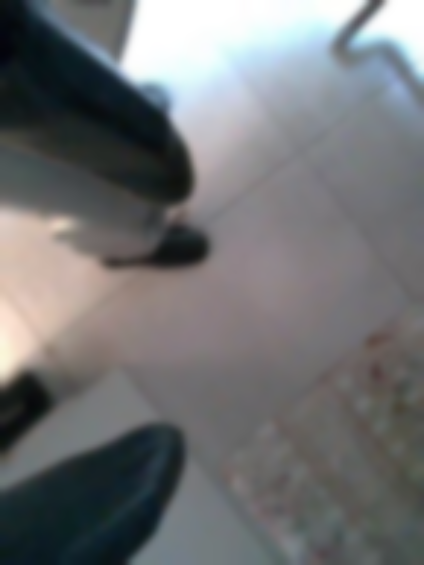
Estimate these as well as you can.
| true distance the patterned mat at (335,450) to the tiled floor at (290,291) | 30.4 cm. |
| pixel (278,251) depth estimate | 64.0 cm. |
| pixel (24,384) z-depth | 63.6 cm. |
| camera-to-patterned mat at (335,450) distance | 64.9 cm. |
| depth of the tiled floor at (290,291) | 64.2 cm. |
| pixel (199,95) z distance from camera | 63.7 cm. |
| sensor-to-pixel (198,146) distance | 64.0 cm. |
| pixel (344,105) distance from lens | 62.7 cm. |
